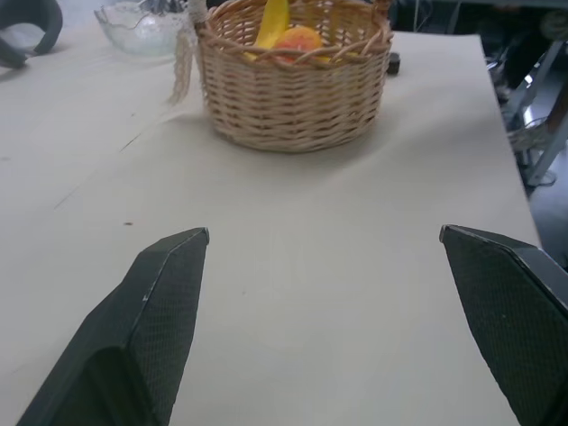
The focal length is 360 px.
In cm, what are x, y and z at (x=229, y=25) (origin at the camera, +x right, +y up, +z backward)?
(-6.2, 21.4, -40.1)

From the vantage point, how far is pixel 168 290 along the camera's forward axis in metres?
0.071

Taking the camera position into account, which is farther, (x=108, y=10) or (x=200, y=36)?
(x=108, y=10)

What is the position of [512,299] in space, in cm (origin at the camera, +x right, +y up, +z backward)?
(4.6, -1.8, -7.1)

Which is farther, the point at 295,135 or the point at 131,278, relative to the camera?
the point at 295,135

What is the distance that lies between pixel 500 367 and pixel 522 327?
0.013m

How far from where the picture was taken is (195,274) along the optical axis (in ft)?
0.294

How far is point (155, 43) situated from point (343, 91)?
0.401 m

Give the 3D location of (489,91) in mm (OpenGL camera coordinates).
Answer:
(276, 164, -472)

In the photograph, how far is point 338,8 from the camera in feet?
1.346

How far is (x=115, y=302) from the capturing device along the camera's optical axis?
6.4 cm

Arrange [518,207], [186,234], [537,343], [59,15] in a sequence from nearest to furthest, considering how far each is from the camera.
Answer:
[537,343]
[186,234]
[518,207]
[59,15]

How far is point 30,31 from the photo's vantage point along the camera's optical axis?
0.574 meters

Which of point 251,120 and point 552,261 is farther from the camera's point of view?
point 251,120

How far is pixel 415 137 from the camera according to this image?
376 mm

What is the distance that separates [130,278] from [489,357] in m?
0.080

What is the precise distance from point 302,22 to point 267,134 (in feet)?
0.662

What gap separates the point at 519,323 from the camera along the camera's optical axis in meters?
0.069

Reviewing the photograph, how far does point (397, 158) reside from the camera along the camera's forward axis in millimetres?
345

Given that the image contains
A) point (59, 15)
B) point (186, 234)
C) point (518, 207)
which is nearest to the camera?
point (186, 234)

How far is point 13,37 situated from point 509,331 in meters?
0.762

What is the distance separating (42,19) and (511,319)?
740 millimetres

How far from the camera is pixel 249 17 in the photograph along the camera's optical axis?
0.419 m
